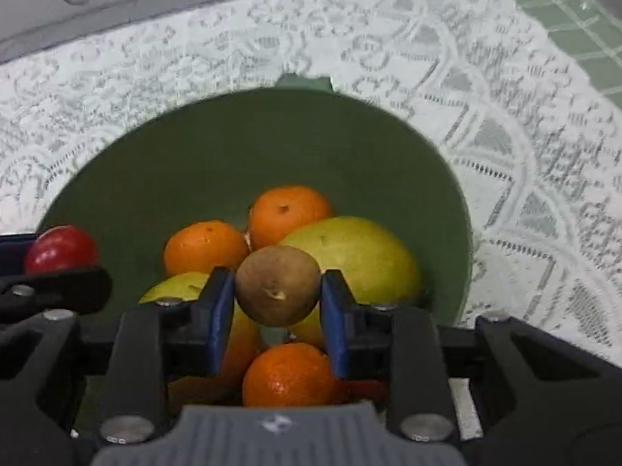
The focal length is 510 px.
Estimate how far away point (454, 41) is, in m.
0.421
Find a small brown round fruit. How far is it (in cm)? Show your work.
Position in the image: (276, 278)
Endpoints: (275, 326), (280, 245)
Size in the image = sqrt((280 - 275)**2 + (326 - 245)**2) = 81 px
Physical size ~ 2.3 cm
Depth = focal length * physical size / size in the image = 510 * 2.3 / 81 = 14.5 cm
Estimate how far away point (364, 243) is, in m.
0.214
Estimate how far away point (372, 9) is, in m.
0.487
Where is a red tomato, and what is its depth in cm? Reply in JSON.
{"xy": [64, 248], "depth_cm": 18.8}
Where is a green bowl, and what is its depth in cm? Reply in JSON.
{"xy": [201, 161], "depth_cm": 29.1}
